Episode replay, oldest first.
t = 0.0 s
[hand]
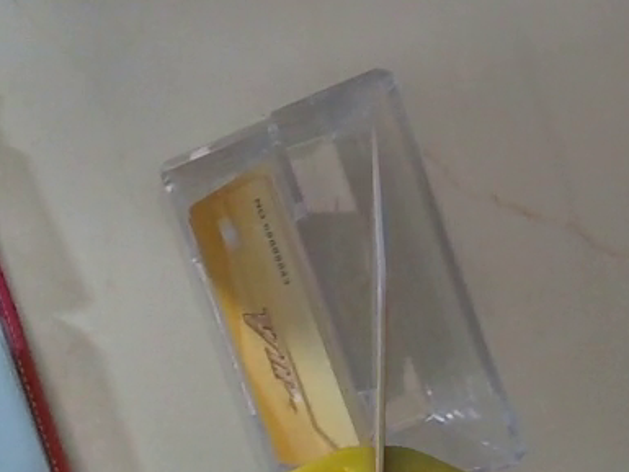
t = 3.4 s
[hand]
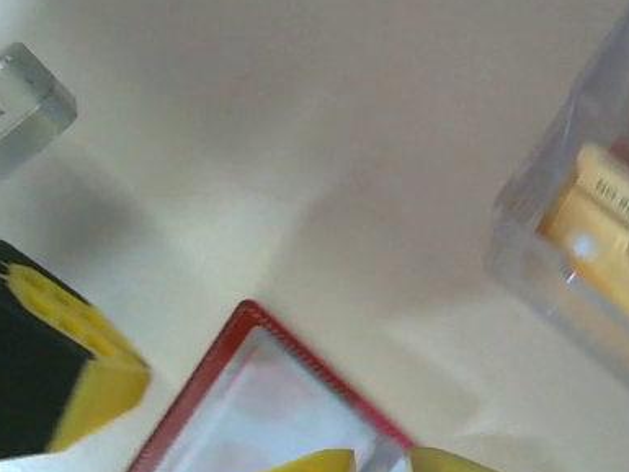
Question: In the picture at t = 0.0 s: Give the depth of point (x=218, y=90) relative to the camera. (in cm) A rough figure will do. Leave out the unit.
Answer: 22

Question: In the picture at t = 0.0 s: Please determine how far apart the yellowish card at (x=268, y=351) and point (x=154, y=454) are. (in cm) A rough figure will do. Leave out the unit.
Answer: 7

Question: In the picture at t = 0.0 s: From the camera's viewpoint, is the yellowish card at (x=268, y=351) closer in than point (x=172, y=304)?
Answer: yes

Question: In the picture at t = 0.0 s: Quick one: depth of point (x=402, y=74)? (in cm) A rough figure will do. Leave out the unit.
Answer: 21

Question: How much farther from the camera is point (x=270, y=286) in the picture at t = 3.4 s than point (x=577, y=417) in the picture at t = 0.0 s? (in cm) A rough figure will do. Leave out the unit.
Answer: 4

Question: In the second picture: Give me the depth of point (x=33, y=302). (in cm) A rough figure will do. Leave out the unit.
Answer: 22

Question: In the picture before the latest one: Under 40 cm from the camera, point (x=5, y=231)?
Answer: yes

